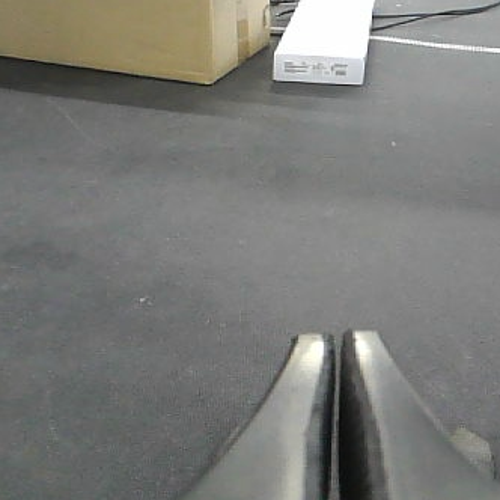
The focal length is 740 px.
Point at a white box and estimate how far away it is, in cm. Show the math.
Pixel: (324, 45)
Edge pixels: (289, 25), (368, 36)
Apparent size = sqrt((368 - 289)^2 + (36 - 25)^2) = 80 px
Actual size ≈ 13.4 cm
Distance = focal length * actual size / apparent size = 740 * 13.4 / 80 = 124.0 cm
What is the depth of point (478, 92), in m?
1.114
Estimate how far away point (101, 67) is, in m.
1.134
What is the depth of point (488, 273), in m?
0.672
